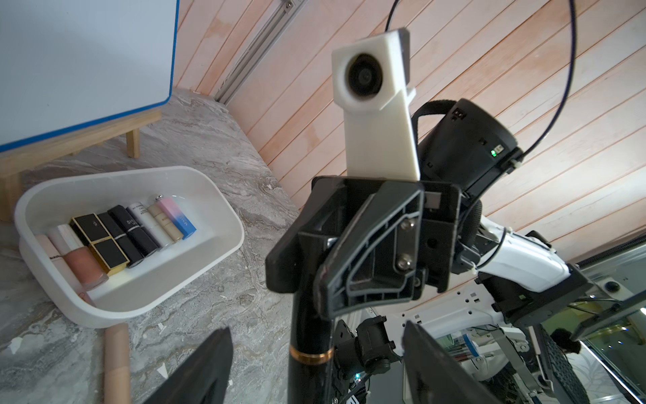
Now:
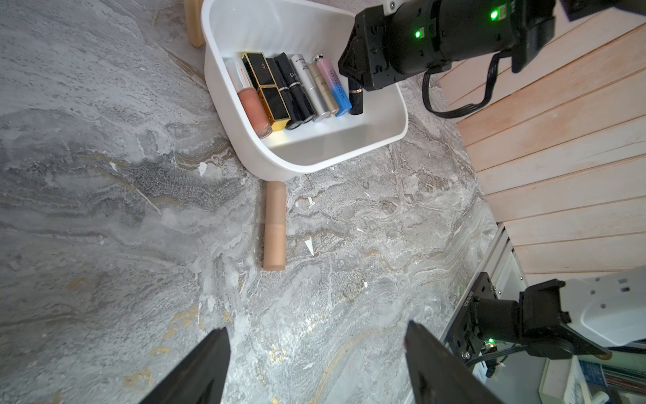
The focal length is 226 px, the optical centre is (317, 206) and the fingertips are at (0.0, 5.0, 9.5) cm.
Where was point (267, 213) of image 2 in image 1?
[107, 360]
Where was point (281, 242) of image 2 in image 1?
[124, 385]
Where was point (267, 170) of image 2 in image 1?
[98, 322]
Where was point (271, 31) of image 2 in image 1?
[106, 191]
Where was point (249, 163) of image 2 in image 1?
[78, 319]
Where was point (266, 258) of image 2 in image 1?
out of view
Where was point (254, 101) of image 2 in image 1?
[85, 258]
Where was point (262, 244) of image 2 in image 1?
[102, 396]
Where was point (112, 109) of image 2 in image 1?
out of view
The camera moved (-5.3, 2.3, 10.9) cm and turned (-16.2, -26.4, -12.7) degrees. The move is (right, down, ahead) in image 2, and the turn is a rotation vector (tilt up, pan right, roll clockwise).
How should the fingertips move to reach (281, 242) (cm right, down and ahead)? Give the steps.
Match in image 1: (124, 385)
Lens distortion: small
Corrected for the turn = (124, 385) rotated by (16.2, 26.4, 12.7) degrees = (256, 251)
Shift in x = 256 - 281 = -25 px
Pixels from centre = 256 - 317 = -61 px
Depth = (focal length · move right - pixels from centre · move ahead) / shift = (226 · (-5.3) - (-61) · 10.9) / (-25) = (-1197.8 - (-664.9)) / (-25) = -532.9 / (-25) = 21.3 cm
Right of the camera ≈ -3.4 cm
Down from the camera ≈ 3.2 cm
Offset = (right, down, depth) - fingertips = (-3.4, 3.2, 21.3) - (0.0, 5.0, 9.5) = (-3.4, -1.8, 11.8) cm
Would closing now pinch that exact spot? no
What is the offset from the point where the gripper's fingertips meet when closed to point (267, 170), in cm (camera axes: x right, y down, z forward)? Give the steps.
Match in image 1: (98, 322)
Lens distortion: small, but non-square pixels can throw off triangulation
Depth ≈ 19.9 cm
Right of the camera ≈ -4.4 cm
Down from the camera ≈ -3.0 cm
Offset = (right, down, depth) - fingertips = (-4.4, -3.0, 19.9) - (0.0, 5.0, 9.5) = (-4.4, -8.0, 10.4) cm
Would closing now pinch that exact spot? no
